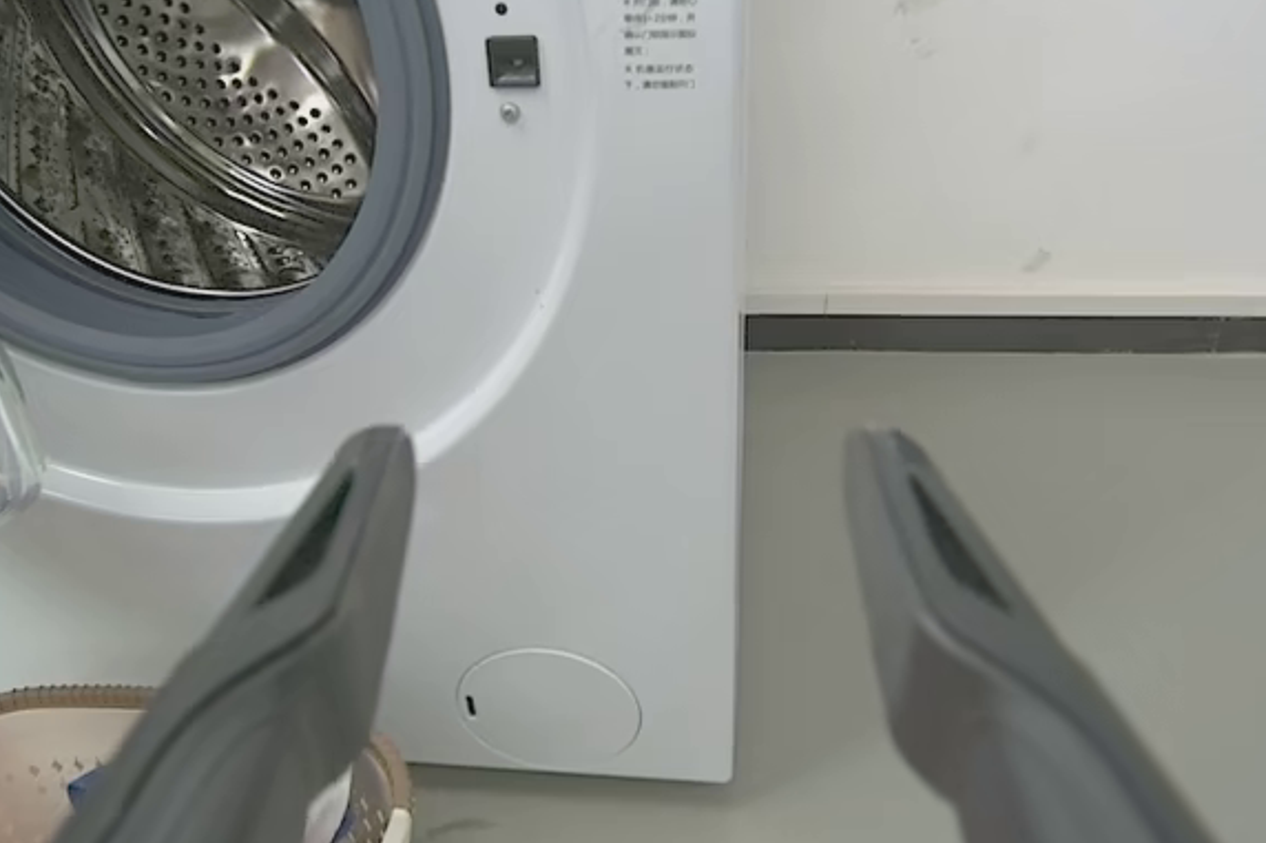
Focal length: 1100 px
The gripper is over the round filter cap at (550, 704) and must go to the drum. Which way across the image should it move, right or left? Answer: left
Were the photo reflected across its horizontal midline, where would the drum end up, right or left? Answer: left
